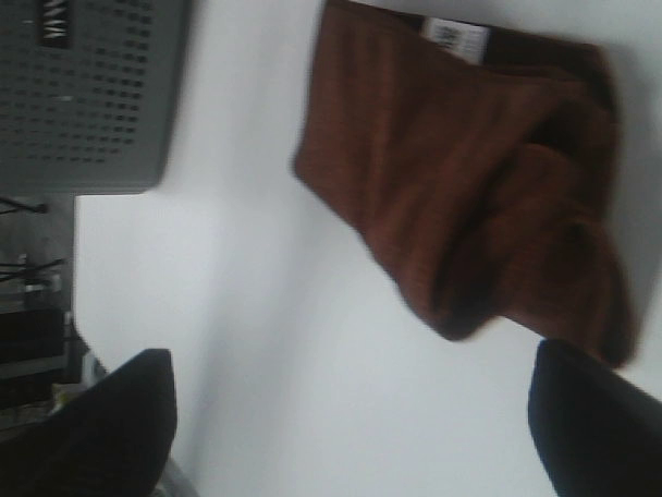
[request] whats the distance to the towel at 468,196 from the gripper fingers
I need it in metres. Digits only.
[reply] 0.091
